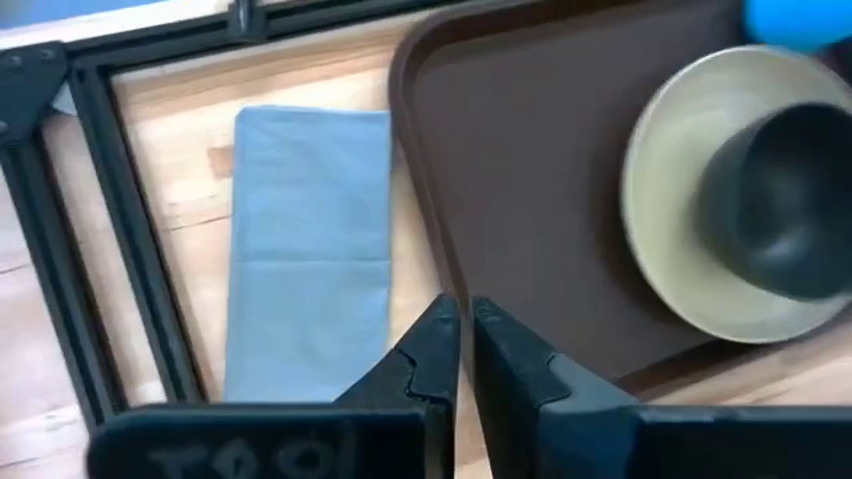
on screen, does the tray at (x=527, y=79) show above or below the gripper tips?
Above.
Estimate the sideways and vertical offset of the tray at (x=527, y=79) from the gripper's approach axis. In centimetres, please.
Right by 7 cm, up by 6 cm.
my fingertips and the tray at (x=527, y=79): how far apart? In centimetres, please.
About 31 cm.
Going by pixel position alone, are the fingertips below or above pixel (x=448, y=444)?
Above.
